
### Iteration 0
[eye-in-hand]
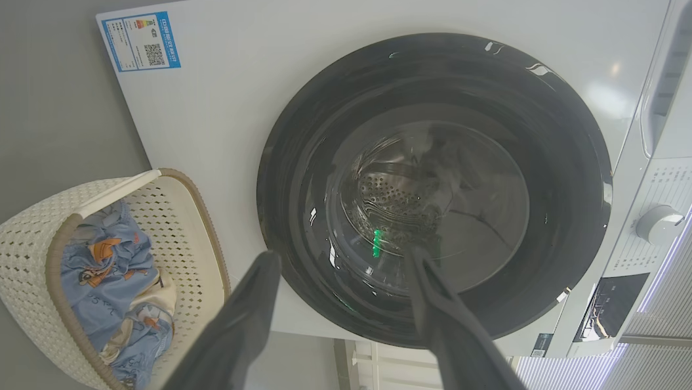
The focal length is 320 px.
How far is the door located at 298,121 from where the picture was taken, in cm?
42.1 cm

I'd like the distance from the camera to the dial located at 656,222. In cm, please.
41.0 cm


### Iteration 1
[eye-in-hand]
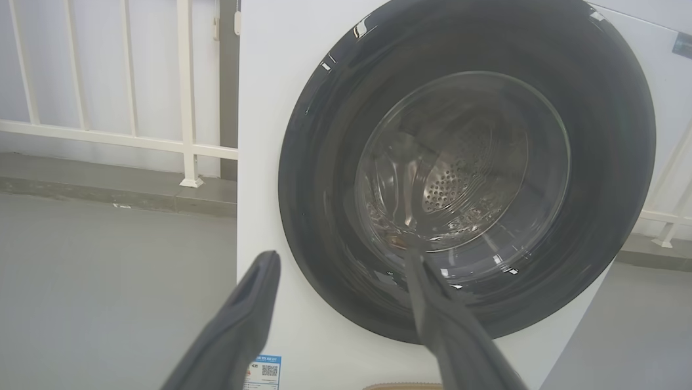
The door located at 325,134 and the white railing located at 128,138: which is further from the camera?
the white railing

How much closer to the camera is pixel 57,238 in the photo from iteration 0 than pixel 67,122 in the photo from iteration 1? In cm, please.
96.5 cm

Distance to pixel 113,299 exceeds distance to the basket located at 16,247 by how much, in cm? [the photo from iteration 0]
10.4 cm

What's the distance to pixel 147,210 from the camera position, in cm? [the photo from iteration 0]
49.0 cm

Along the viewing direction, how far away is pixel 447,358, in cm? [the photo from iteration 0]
6.7 cm

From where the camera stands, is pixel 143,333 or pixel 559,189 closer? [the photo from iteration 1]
pixel 559,189

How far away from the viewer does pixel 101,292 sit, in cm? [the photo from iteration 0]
40.1 cm

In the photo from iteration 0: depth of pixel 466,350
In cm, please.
6.4 cm

